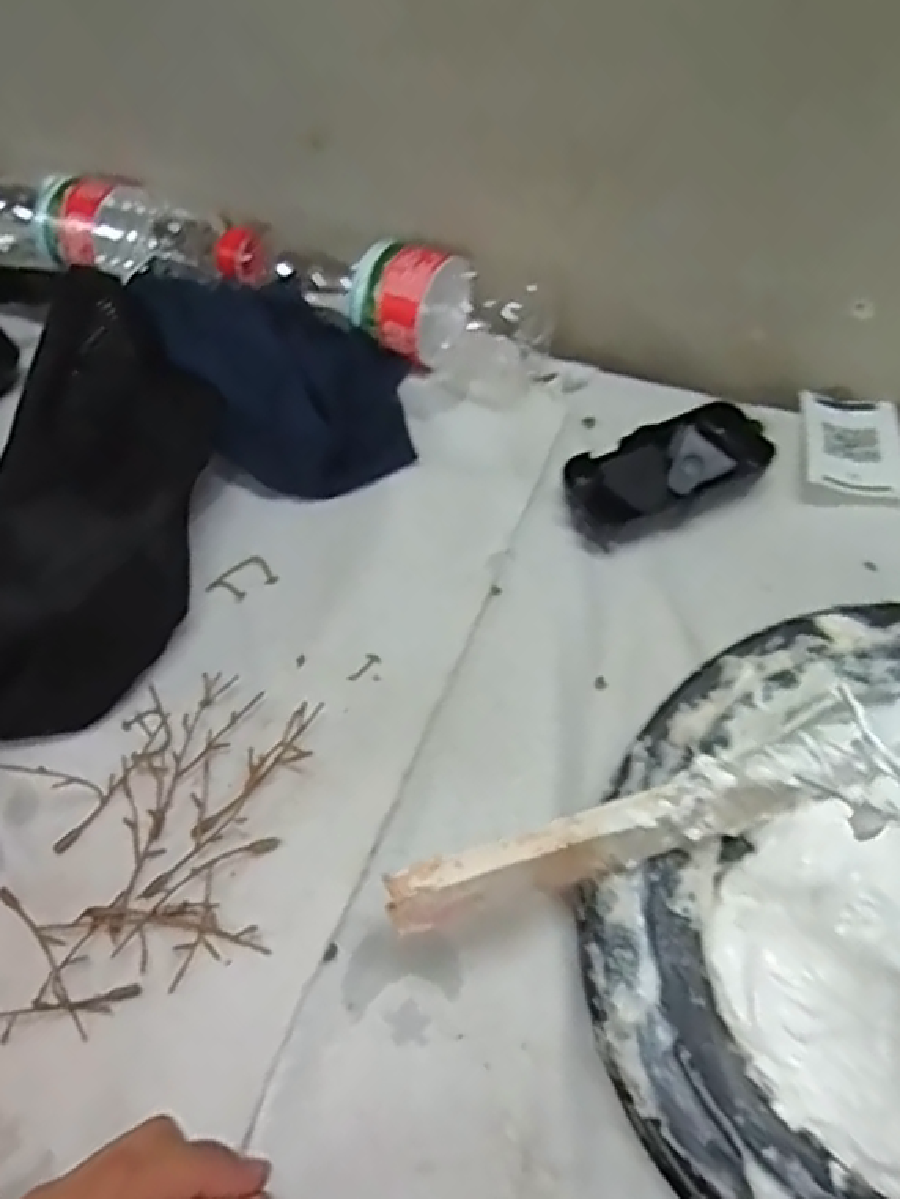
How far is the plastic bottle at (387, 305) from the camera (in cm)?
56.0
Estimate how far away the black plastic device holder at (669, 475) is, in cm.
50.2
